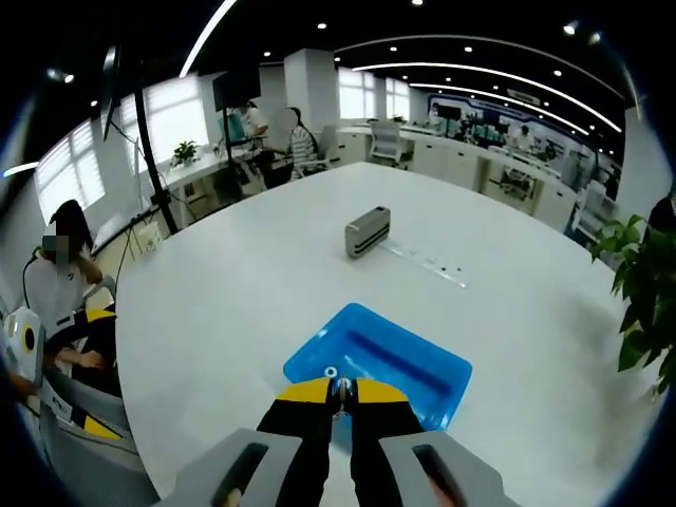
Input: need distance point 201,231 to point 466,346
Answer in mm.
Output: 685
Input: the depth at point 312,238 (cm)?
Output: 48.2
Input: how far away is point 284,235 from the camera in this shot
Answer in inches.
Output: 19.6
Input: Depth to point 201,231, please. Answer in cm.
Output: 55.3
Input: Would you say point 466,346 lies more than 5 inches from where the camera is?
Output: Yes
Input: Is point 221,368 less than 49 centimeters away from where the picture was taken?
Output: Yes
